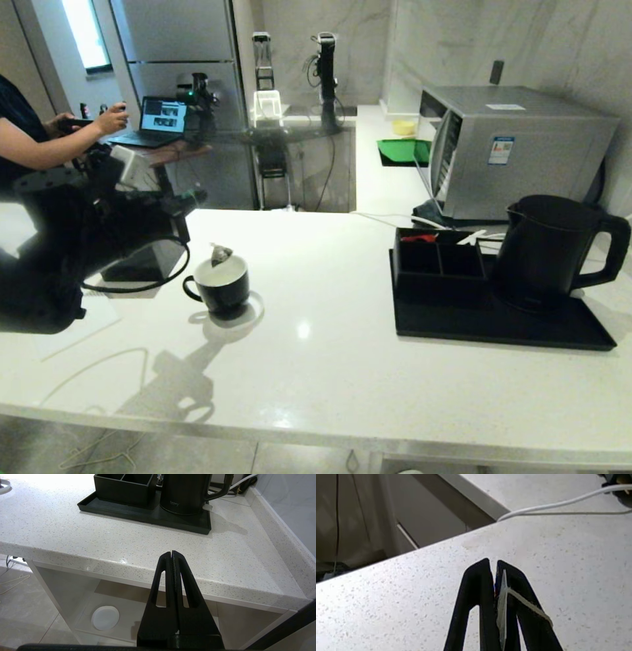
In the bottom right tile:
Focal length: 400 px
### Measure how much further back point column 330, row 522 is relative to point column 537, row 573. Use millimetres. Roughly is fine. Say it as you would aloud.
one thousand two hundred seventy-three millimetres

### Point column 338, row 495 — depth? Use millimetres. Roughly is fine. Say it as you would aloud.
one thousand seven hundred eighteen millimetres

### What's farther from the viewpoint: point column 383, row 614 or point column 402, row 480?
point column 402, row 480

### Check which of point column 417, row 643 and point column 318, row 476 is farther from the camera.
point column 318, row 476

